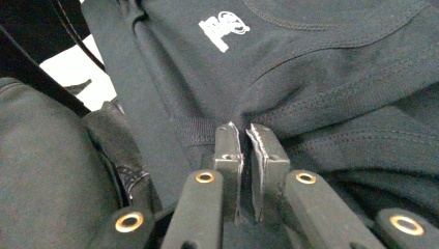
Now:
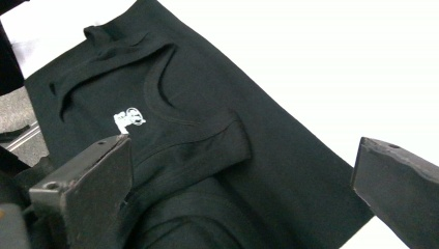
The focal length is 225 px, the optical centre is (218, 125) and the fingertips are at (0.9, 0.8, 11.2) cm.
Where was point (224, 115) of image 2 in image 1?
[399, 1]
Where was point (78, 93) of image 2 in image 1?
[149, 1]
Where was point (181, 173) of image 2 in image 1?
[337, 98]
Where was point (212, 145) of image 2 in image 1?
[383, 54]
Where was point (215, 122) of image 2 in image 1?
[384, 15]
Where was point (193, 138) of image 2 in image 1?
[348, 41]
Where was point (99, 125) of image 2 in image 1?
[184, 39]
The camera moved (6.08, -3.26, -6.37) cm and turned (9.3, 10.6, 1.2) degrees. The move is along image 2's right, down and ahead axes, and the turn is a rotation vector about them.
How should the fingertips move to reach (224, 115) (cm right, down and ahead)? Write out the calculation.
Same point in image 1: (399, 1)
Lens distortion: small
Corrected for the turn = (399, 1) rotated by (-9.3, -10.6, -1.2) degrees = (328, 53)
Disparity in x = 328 − 224 = 104 px
Pixels from centre = 328 − 218 = 110 px
Depth = (focal length × move right − pixels from centre × move ahead) ÷ disparity = (225 × 6.08 − 110 × (-6.37)) ÷ 104 = (1368 − (-700.7)) ÷ 104 = 2068.7 ÷ 104 = 19.9 cm
Right of the camera = (x − centre x) × depth ÷ focal length = (224 − 218) × 19.9 ÷ 225 = 0.5 cm
Down from the camera = (y − centre y) × depth ÷ focal length = (115 − 125) × 19.9 ÷ 225 = -0.9 cm
From the fingertips = (right, down, depth) − fingertips = (0.5, -0.9, 19.9) − (0.9, 0.8, 11.2) = (-0.4, -1.7, 8.7) cm
Between the fingers? no
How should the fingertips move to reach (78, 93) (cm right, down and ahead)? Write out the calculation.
Same point in image 1: (149, 1)
Lens distortion: small
Corrected for the turn = (149, 1) rotated by (-9.3, -10.6, -1.2) degrees = (105, 40)
Disparity in y = 40 − 93 = -53 px
Pixels from centre = 40 − 125 = -85 px
Depth = (focal length × move down − pixels from centre × move ahead) ÷ disparity = (225 × (-3.26) − (-85) × (-6.37)) ÷ (-53) = (-733.5 − 541.45) ÷ (-53) = -1274.95 ÷ (-53) = 24.1 cm
Right of the camera = (x − centre x) × depth ÷ focal length = (78 − 218) × 24.1 ÷ 225 = -15.0 cm
Down from the camera = (y − centre y) × depth ÷ focal length = (93 − 125) × 24.1 ÷ 225 = -3.4 cm
From the fingertips = (right, down, depth) − fingertips = (-15.0, -3.4, 24.1) − (0.9, 0.8, 11.2) = (-15.9, -4.2, 12.9) cm
Between the fingers? no
